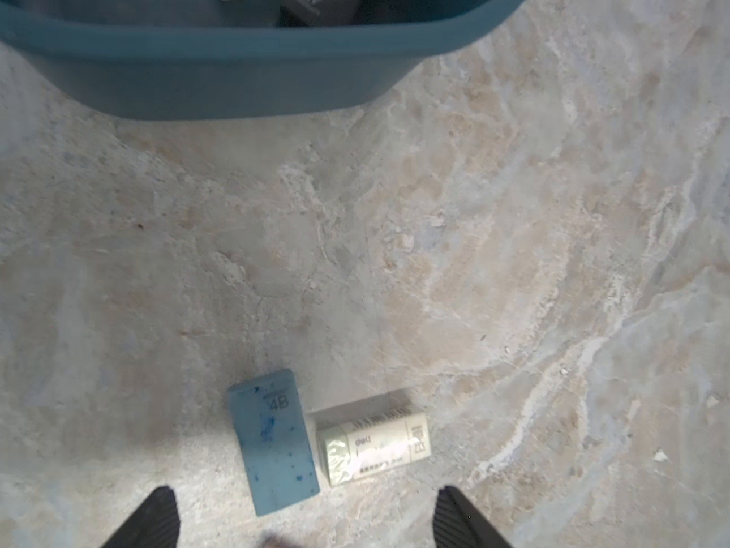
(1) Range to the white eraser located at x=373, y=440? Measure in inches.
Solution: That's 6in.
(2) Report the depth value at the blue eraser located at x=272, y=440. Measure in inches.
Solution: 5in from the camera.
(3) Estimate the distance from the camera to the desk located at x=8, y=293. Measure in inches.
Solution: About 5in from the camera.
